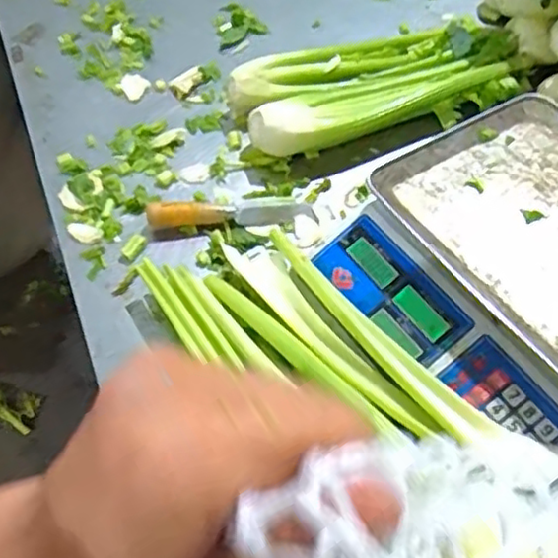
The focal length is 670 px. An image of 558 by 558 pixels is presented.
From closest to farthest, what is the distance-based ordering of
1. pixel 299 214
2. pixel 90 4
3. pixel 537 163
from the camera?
pixel 537 163 → pixel 299 214 → pixel 90 4

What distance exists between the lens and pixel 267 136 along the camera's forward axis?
0.775 meters

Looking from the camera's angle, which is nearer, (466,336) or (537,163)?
(466,336)

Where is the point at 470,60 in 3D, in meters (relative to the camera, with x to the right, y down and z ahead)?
(0.238, -0.271, 0.839)

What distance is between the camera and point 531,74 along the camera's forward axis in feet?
2.755

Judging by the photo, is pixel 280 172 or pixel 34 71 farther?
pixel 34 71

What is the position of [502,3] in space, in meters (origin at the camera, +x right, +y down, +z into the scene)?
(0.270, -0.333, 0.817)

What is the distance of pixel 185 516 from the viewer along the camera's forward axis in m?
0.146

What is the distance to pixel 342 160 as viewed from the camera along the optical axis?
2.665 feet

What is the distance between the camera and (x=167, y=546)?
147 millimetres

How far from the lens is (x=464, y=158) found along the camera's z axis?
2.173 ft

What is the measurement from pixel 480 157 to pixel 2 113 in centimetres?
92.9

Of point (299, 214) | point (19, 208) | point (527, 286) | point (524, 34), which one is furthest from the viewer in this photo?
point (19, 208)

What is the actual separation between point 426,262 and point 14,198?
1.078 meters

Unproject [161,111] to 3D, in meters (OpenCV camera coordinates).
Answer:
(-0.148, -0.210, 0.850)

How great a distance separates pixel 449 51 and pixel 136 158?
16.51 inches

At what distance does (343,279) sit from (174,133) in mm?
316

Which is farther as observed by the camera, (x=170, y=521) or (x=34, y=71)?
(x=34, y=71)

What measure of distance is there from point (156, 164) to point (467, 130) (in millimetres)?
355

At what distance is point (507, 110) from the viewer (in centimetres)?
69.1

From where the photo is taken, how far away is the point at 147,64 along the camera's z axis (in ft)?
2.999

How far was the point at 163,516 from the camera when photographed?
5.77 inches

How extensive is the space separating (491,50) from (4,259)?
1122mm
